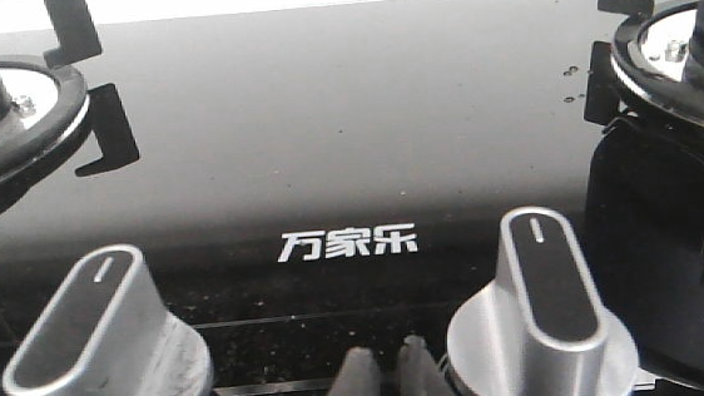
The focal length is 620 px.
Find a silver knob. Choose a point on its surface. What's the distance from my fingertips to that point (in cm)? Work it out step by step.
Where the fingertips would meet: pixel (385, 393), depth ~ 11.6 cm
Silver knob: pixel (541, 356), depth ~ 11.9 cm
Forward = object depth - fingertip depth = 11.9 - 11.6 = 0.3 cm
Right of the fingertips ~ 3.0 cm
Down from the fingertips ~ -0.6 cm
Straight-line distance = sqrt(forward**2 + right**2 + down**2) = sqrt(0.3**2 + 3.0**2 + (-0.6)**2) = 3.1 cm
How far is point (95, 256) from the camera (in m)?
0.142
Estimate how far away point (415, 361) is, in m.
0.104
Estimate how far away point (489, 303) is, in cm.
14.5
